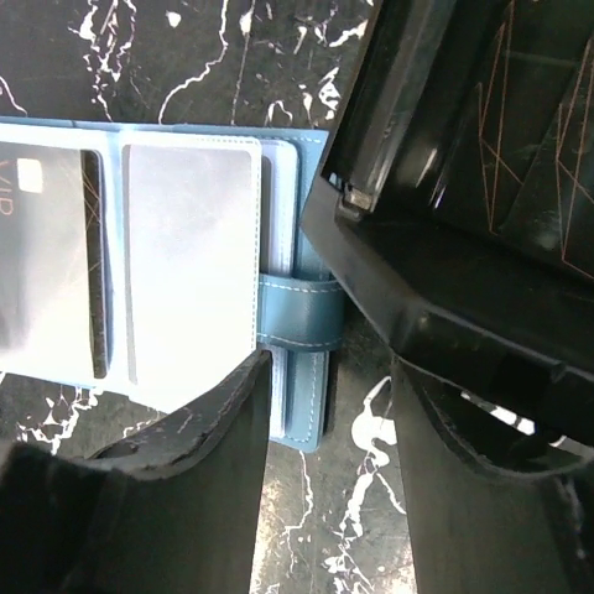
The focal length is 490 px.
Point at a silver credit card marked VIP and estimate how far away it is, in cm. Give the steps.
Position in the image: (32, 197)
Opposite edges: (29, 145), (37, 369)
Span in pixels = √((37 - 29)² + (369 - 145)²) = 224 px
Real span ≈ 8.5 cm
Depth = focal length × real span / span in pixels = 490 × 8.5 / 224 = 18.6 cm
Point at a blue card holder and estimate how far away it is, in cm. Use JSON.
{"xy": [300, 306], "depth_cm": 14.2}
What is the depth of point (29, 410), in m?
0.223
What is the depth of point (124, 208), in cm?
16.0
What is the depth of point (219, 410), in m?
0.096
